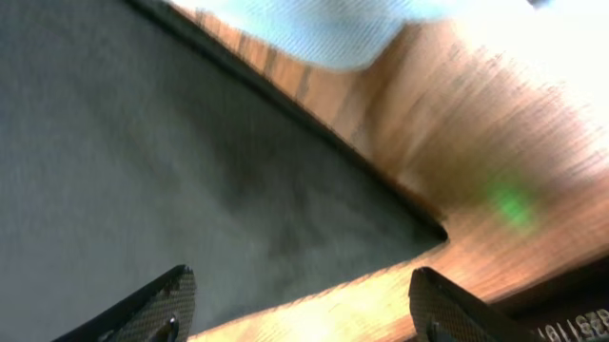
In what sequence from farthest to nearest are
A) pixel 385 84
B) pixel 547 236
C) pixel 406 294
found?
pixel 406 294 → pixel 547 236 → pixel 385 84

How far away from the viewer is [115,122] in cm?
9.9

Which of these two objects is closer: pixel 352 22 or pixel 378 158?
pixel 352 22

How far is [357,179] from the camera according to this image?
0.105m

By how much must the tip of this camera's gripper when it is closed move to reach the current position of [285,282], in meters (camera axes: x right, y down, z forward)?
(-0.008, 0.025, 0.069)

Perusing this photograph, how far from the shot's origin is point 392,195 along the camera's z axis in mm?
109

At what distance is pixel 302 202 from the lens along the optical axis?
4.62 inches

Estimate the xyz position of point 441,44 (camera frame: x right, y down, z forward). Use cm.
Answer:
(3.3, -3.0, 7.3)

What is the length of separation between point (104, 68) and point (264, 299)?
146 millimetres

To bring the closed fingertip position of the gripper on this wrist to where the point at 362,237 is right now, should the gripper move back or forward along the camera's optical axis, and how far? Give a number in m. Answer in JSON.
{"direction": "forward", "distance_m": 0.034}

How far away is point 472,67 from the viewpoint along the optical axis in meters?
0.076

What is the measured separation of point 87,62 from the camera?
0.279ft

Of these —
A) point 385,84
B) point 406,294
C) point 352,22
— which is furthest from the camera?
point 406,294

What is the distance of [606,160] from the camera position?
0.090 metres

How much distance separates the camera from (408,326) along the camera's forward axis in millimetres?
188

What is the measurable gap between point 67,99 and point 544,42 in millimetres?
131

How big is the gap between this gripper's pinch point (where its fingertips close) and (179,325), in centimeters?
3.6

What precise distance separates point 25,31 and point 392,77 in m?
0.097

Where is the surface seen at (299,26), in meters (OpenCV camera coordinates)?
(-0.001, -0.030, 0.064)

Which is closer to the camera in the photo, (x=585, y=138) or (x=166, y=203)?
(x=585, y=138)

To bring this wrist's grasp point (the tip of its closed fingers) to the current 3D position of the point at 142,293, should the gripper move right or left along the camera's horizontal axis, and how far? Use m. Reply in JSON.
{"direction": "left", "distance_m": 0.037}

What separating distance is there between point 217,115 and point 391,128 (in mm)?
52

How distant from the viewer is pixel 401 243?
129 mm

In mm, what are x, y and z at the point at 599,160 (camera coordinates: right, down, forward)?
(88, -3, 90)

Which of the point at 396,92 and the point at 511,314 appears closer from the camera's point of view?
the point at 396,92

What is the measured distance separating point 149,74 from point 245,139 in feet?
0.106

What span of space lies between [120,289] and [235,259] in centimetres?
9.7
